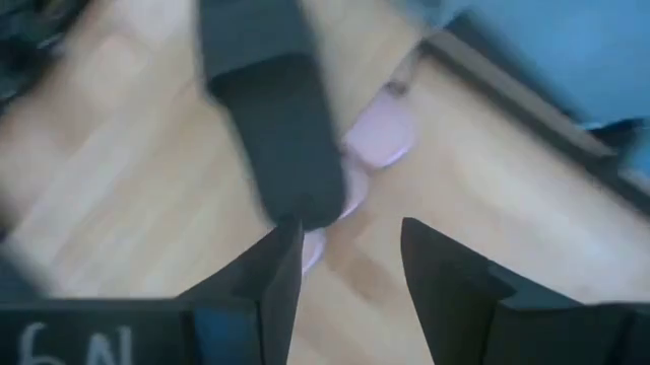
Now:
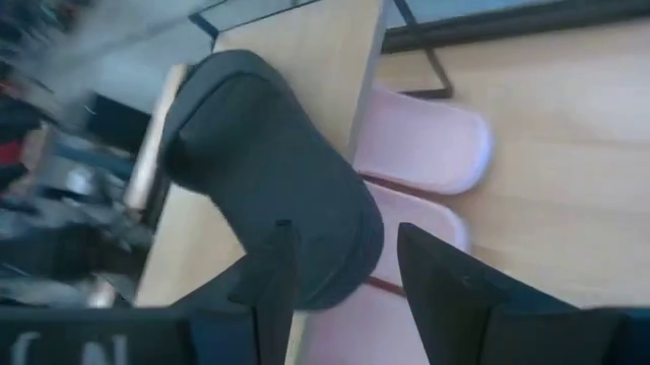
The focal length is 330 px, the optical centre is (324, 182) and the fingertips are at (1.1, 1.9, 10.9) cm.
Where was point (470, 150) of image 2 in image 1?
[397, 146]
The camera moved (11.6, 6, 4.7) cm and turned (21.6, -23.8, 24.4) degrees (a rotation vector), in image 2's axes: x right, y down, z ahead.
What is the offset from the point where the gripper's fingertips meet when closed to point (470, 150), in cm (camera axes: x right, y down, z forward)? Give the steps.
Same point in image 1: (397, 146)
Lens distortion: small
Corrected for the turn = (397, 146) rotated by (-21.6, 23.8, -24.4) degrees = (566, 208)
Parallax in x = 566 - 470 = 96 px
Pixels from centre = 566 - 324 = 242 px
Depth = (focal length * move right - pixels from centre * move ahead) / parallax = (330 * 11.6 - 242 * 4.7) / 96 = (3828 - 1137.4) / 96 = 2690.6 / 96 = 28.0 cm
Right of the camera = (x - centre x) * depth / focal length = (470 - 324) * 28.0 / 330 = 12.4 cm
Down from the camera = (y - centre y) * depth / focal length = (150 - 182) * 28.0 / 330 = -2.7 cm
From the fingertips = (right, down, depth) - fingertips = (12.4, -2.7, 28.0) - (1.1, 1.9, 10.9) = (11.3, -4.6, 17.1) cm
Between the fingers? no
